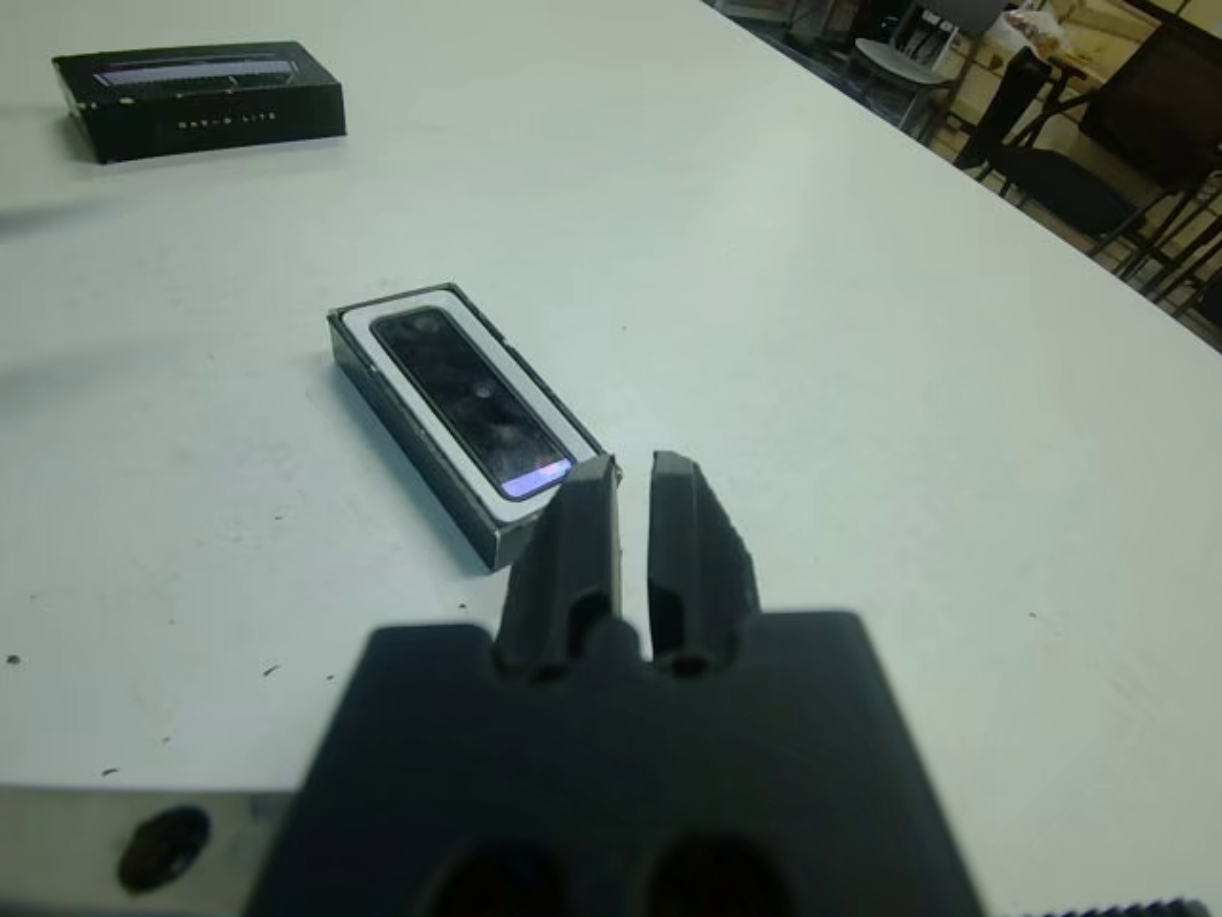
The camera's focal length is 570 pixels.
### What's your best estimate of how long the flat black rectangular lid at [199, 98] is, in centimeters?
11.1 cm

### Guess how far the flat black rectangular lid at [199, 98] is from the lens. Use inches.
9.6 in

